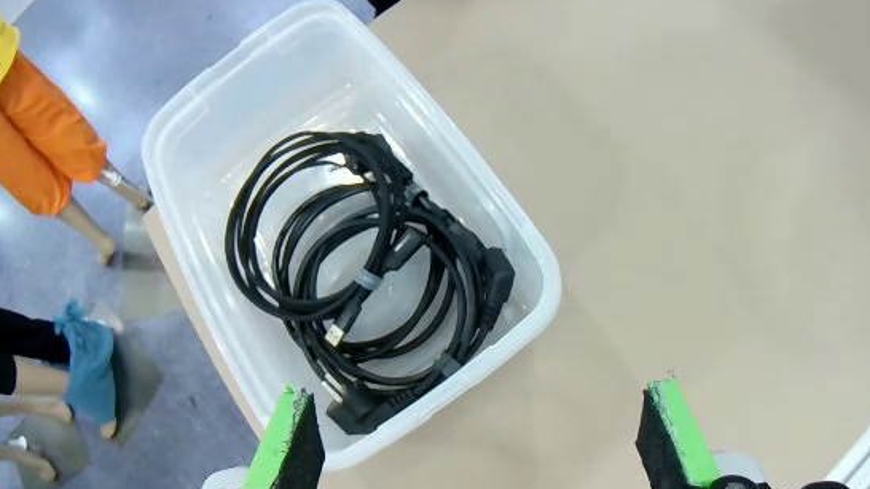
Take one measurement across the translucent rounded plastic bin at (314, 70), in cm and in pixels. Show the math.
Physical size: about 21.2 cm
Edge pixels: (210, 327), (460, 135)
Size in pixels = sqrt((460 - 210)^2 + (327 - 135)^2) = 315 px
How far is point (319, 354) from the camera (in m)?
0.41
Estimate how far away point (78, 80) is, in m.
1.89
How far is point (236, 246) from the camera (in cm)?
43.5
